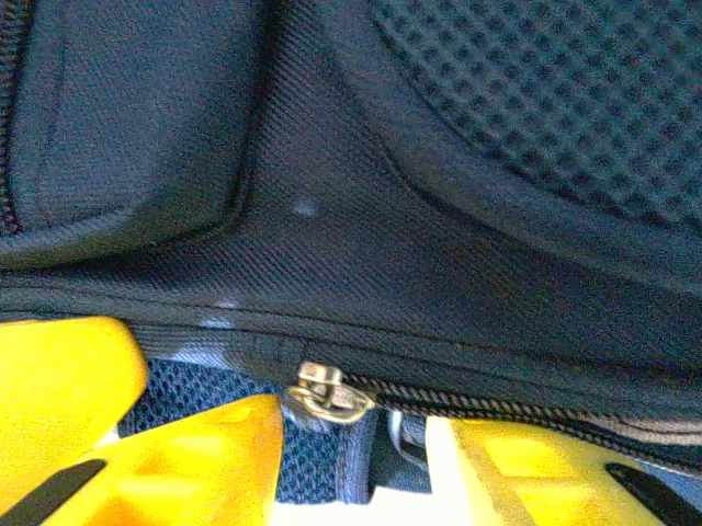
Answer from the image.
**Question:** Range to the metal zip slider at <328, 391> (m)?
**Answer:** 0.078 metres.

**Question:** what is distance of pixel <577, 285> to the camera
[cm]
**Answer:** 6.8 centimetres.

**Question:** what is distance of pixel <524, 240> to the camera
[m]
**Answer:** 0.069 metres.

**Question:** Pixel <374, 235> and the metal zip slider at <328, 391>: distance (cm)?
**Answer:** 3.0 centimetres.

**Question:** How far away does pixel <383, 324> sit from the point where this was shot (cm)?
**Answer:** 7.1 centimetres.

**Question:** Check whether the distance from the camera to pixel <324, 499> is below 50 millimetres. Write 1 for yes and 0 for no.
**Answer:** 0

